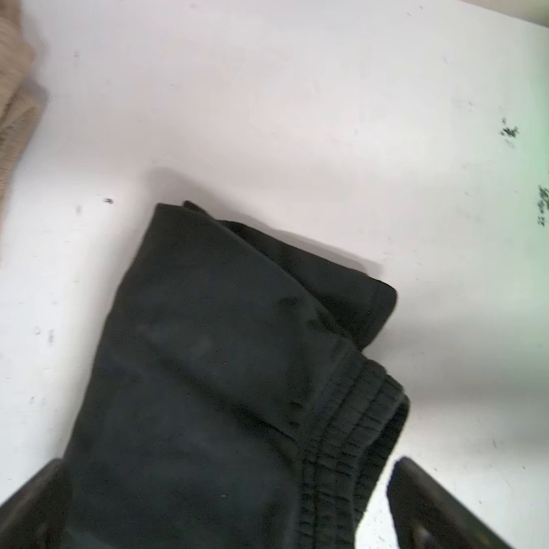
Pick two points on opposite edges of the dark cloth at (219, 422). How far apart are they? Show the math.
True span ≈ 22.4 cm
Edges: (89, 383), (380, 472)
Span in pixels = √((380 - 89)² + (472 - 383)²) = 304 px
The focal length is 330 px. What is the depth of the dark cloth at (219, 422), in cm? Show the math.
Distance = focal length × true span / span in pixels = 330 × 22.4 / 304 = 24.3 cm
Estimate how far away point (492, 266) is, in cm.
37.4
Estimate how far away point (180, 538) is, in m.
0.213
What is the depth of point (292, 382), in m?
0.240
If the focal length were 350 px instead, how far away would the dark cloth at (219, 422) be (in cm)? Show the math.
Distance = focal length × true span / span in pixels = 350 × 22.4 / 304 = 25.8 cm
